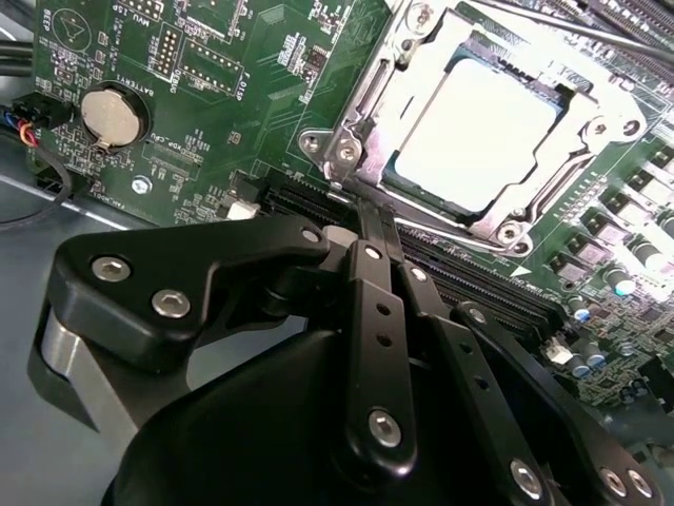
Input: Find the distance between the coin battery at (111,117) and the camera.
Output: About 142 mm
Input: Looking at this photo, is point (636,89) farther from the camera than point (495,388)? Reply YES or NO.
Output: YES
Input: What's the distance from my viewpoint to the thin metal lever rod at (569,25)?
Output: About 123 mm
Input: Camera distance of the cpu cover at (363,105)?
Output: About 136 mm
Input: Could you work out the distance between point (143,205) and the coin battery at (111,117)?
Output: About 38 mm
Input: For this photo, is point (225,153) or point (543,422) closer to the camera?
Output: Point (543,422)
